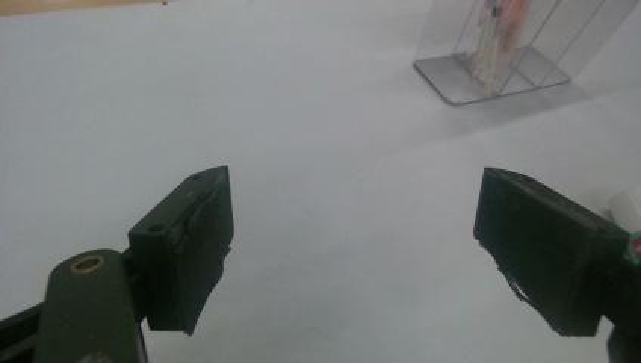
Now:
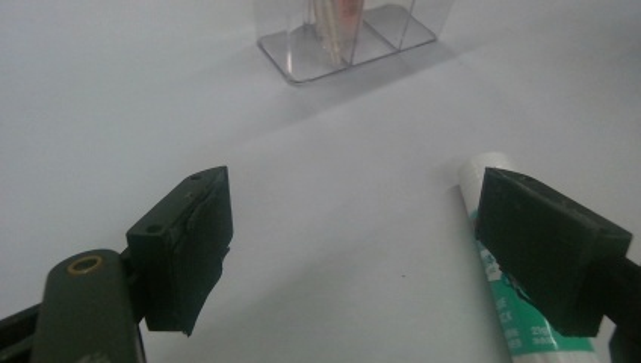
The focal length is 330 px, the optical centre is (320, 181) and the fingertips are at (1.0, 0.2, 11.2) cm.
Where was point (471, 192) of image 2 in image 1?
[625, 219]
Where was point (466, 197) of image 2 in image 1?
[619, 222]
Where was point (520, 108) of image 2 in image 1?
out of view
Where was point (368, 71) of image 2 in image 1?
[512, 102]
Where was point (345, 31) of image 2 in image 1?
[501, 65]
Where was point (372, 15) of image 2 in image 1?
[518, 56]
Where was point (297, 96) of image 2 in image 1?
[453, 115]
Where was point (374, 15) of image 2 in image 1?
[519, 56]
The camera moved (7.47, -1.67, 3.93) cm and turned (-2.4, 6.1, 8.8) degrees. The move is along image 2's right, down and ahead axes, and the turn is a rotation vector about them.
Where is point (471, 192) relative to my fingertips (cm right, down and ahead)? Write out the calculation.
In image 1: (625, 219)
Lens distortion: small
With the camera's turn undone = (625, 219) rotated by (2.4, -6.1, -8.8) degrees = (566, 162)
Disparity in x = 566 − 471 = 95 px
Pixels from centre = 566 − 320 = 246 px
Depth = (focal length × move right − pixels from centre × move ahead) ÷ disparity = (330 × 7.47 − 246 × 3.93) ÷ 95 = (2465.1 − 966.78) ÷ 95 = 1498.32 ÷ 95 = 15.8 cm
Right of the camera = (x − centre x) × depth ÷ focal length = (471 − 320) × 15.8 ÷ 330 = 7.2 cm
Down from the camera = (y − centre y) × depth ÷ focal length = (192 − 181) × 15.8 ÷ 330 = 0.5 cm
Offset = (right, down, depth) − fingertips = (7.2, 0.5, 15.8) − (1.0, 0.2, 11.2) = (6.2, 0.3, 4.6) cm
Between the fingers? no
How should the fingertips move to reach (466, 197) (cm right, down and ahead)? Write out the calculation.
In image 1: (619, 222)
Lens distortion: small
With the camera's turn undone = (619, 222) rotated by (2.4, -6.1, -8.8) degrees = (562, 166)
Disparity in x = 562 − 466 = 96 px
Pixels from centre = 562 − 320 = 242 px
Depth = (focal length × move right − pixels from centre × move ahead) ÷ disparity = (330 × 7.47 − 242 × 3.93) ÷ 96 = (2465.1 − 951.06) ÷ 96 = 1514.04 ÷ 96 = 15.8 cm
Right of the camera = (x − centre x) × depth ÷ focal length = (466 − 320) × 15.8 ÷ 330 = 7.0 cm
Down from the camera = (y − centre y) × depth ÷ focal length = (197 − 181) × 15.8 ÷ 330 = 0.8 cm
Offset = (right, down, depth) − fingertips = (7.0, 0.8, 15.8) − (1.0, 0.2, 11.2) = (6.0, 0.6, 4.6) cm
Between the fingers? no
